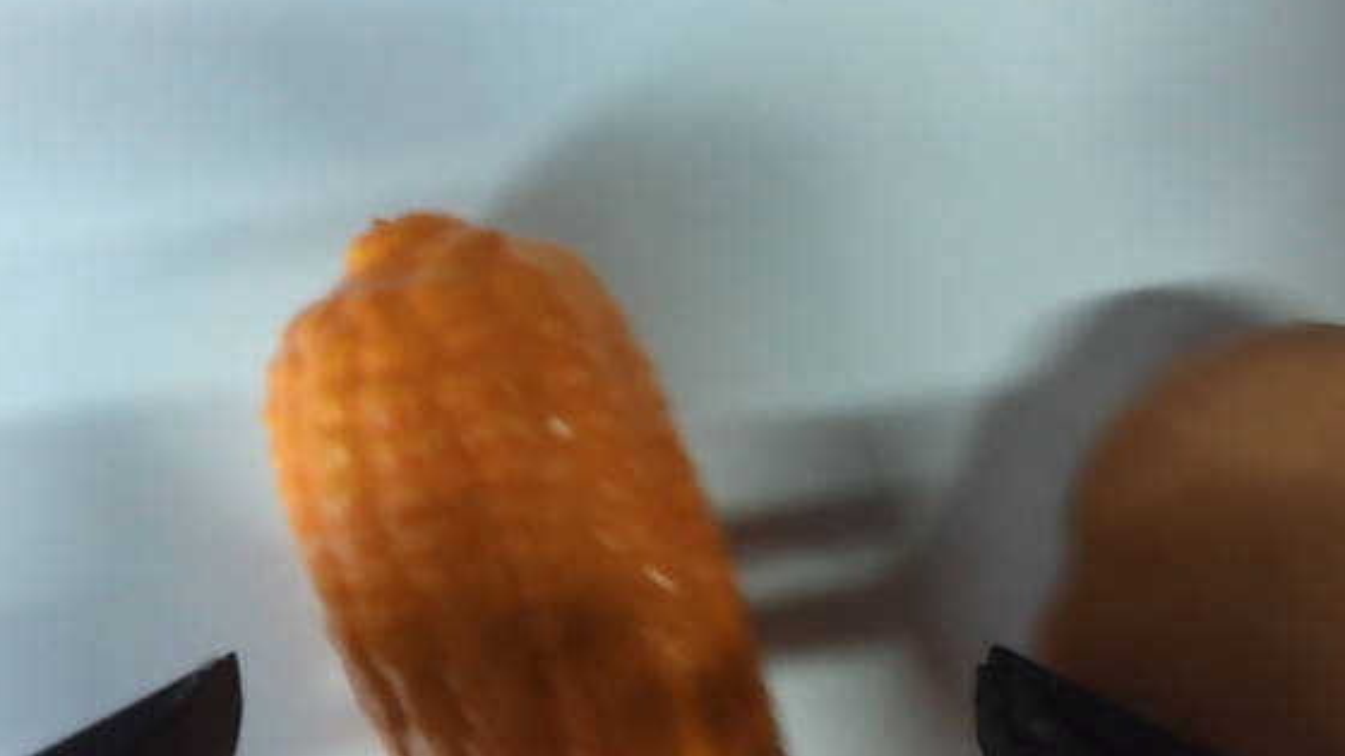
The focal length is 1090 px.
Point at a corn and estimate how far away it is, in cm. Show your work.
Location: (551, 661)
Edge pixels: (374, 721), (736, 586)
Apparent size = √((736 - 374)² + (721 - 586)²) = 386 px
True size ≈ 4.2 cm
Depth = focal length · true size / apparent size = 1090 · 4.2 / 386 = 11.9 cm
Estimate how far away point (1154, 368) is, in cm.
17.6
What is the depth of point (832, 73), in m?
0.175
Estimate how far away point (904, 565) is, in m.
0.174
